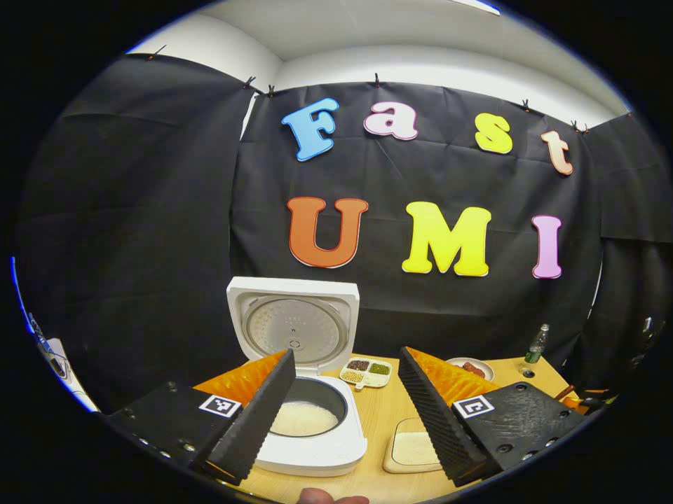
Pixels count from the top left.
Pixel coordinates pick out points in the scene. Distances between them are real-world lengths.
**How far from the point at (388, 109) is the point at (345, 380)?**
1124 millimeters

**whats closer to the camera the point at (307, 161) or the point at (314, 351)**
the point at (314, 351)

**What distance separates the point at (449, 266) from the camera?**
741 millimeters

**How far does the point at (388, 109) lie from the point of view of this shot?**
735 millimeters

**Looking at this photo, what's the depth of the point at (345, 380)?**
539 millimeters

